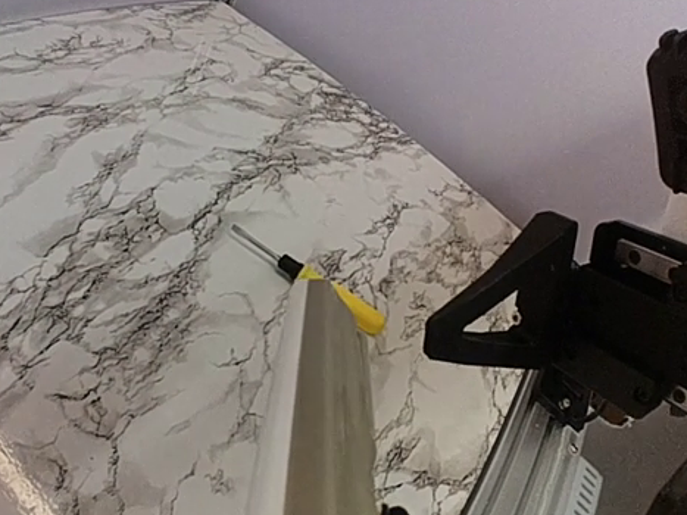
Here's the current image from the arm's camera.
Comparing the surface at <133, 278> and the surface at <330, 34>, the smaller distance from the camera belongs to the surface at <133, 278>.
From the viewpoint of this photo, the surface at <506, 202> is 708 mm away.
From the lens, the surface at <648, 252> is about 174 mm away.
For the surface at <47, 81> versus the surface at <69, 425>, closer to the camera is the surface at <69, 425>.
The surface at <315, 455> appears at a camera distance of 77 mm.
